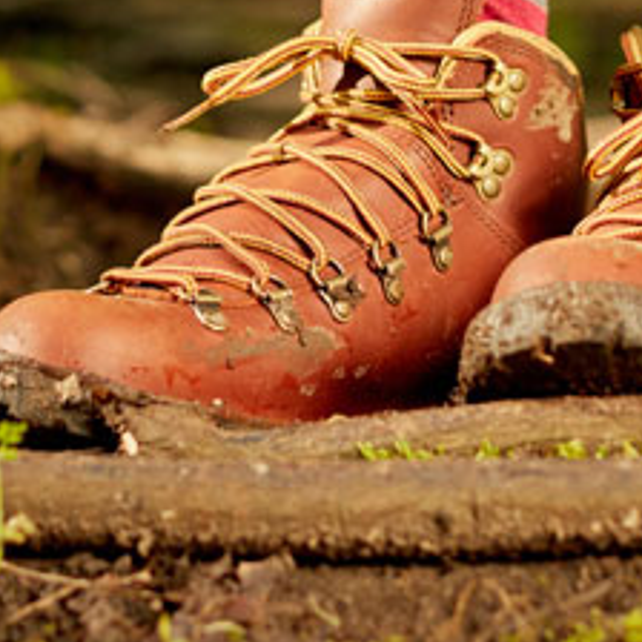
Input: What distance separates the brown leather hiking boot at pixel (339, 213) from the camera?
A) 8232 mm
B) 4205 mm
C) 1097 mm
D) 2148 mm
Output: C)
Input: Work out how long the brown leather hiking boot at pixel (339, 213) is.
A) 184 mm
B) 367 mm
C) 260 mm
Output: C)
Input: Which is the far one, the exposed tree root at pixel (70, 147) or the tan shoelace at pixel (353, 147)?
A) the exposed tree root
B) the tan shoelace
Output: A)
